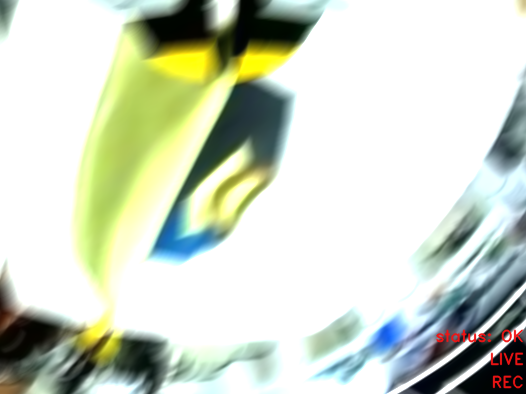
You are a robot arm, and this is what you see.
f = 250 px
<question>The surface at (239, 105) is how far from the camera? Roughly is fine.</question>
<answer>28 cm from the camera.</answer>
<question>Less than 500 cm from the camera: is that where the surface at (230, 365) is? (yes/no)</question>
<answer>yes</answer>
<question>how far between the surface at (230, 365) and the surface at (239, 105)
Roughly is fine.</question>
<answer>I get 450 cm.</answer>
